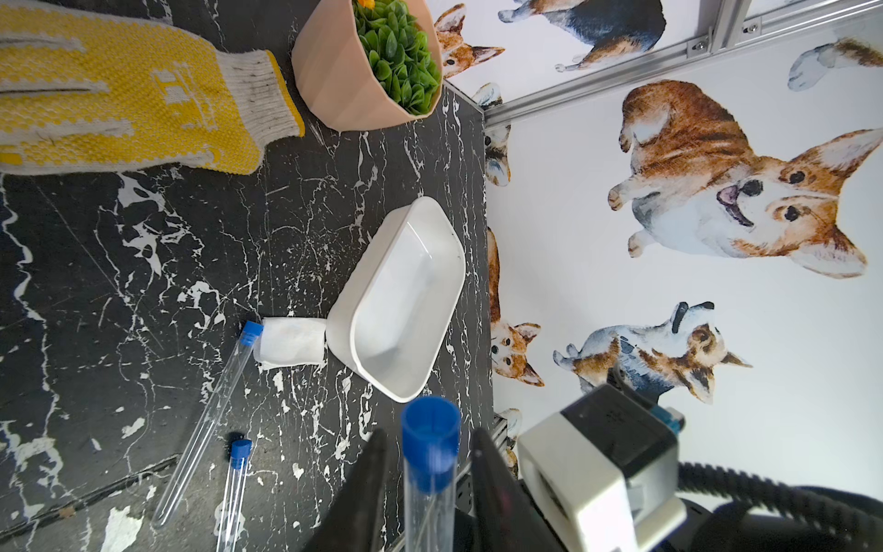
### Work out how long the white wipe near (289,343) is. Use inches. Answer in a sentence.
The longest side of the white wipe near (289,343) is approximately 2.9 inches.

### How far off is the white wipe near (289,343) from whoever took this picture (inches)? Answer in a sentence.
Looking through the camera, the white wipe near (289,343) is about 12.6 inches away.

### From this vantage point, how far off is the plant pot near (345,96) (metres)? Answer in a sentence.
The camera sees the plant pot near (345,96) at a depth of 0.305 metres.

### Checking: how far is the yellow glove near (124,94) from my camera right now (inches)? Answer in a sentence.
The yellow glove near (124,94) sits 8.7 inches from the camera.

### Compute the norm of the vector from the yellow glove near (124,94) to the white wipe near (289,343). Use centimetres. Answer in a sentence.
The straight-line distance between the yellow glove near (124,94) and the white wipe near (289,343) is 22.7 centimetres.

